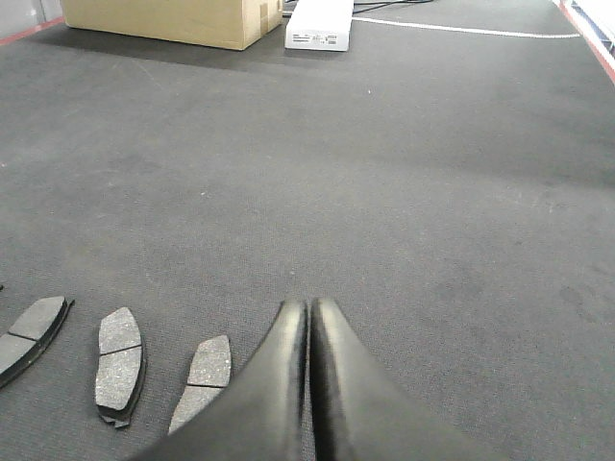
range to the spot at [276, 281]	0.473 meters
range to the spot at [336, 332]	0.105 meters
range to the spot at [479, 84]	0.922 meters
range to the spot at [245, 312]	0.441 meters
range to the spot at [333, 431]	0.071 meters
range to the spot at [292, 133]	0.734 meters
